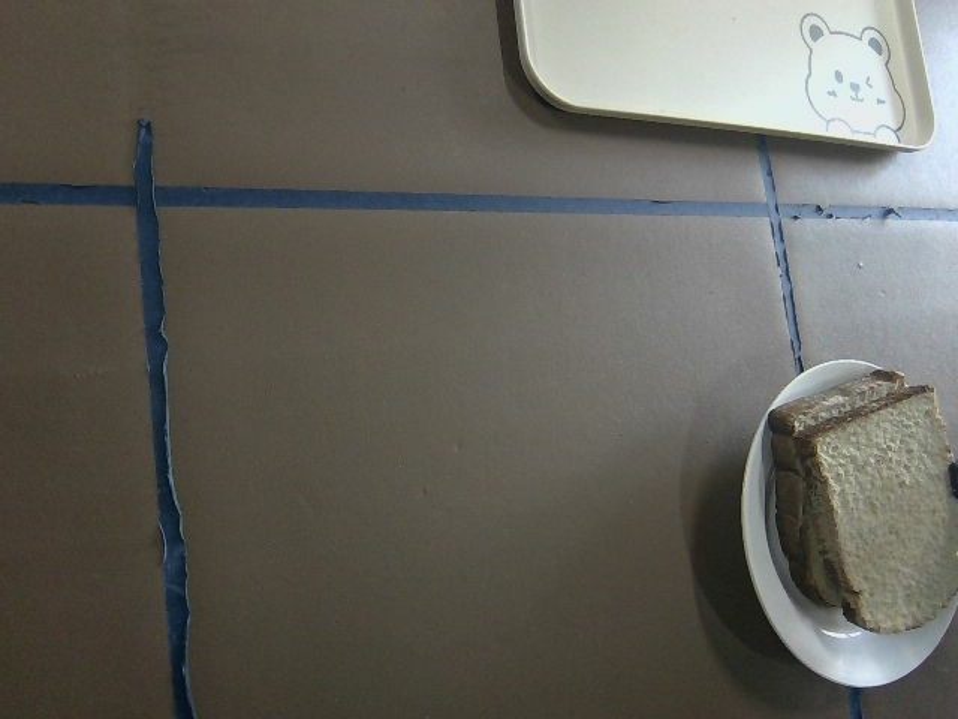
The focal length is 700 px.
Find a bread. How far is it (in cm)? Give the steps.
Pixel: (865, 463)
Opposite edges: (854, 384), (879, 632)
Apparent size = √((879 − 854)² + (632 − 384)²) = 249 px
True size ≈ 14.7 cm
Distance from the camera = focal length × true size / apparent size = 700 × 14.7 / 249 = 41.3 cm
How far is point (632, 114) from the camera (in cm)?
43.8
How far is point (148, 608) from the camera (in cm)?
30.5
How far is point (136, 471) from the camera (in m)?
0.310
